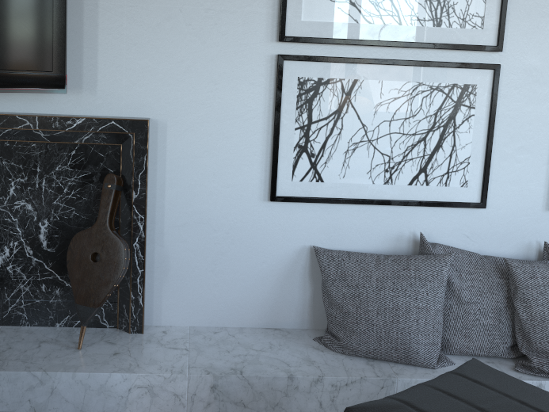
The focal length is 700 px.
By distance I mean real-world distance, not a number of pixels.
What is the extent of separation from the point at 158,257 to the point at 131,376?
473 mm

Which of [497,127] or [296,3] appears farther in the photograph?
[497,127]

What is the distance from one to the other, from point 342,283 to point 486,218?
2.00 ft

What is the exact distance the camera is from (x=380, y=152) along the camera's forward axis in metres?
2.53

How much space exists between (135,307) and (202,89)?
805 millimetres

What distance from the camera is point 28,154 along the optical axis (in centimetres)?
237

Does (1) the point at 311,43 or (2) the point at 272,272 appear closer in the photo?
(1) the point at 311,43

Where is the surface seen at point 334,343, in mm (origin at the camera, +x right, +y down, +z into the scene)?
(207, 474, 2488)

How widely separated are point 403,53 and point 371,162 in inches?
15.7

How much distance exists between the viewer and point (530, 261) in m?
2.60

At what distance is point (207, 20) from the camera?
237cm

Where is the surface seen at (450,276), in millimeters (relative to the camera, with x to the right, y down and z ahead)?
(611, 242, 2507)

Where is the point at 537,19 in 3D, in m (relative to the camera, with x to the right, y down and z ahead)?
(0.93, -0.66, 2.49)

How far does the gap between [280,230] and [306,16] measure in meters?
0.77

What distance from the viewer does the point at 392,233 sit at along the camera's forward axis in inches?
103

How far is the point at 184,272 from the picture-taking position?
256 centimetres

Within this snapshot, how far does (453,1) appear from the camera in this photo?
7.97 ft

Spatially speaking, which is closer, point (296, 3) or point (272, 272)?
point (296, 3)

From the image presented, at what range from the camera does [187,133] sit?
245 cm

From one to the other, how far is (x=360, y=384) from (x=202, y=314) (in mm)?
641

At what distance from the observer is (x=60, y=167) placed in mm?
2396
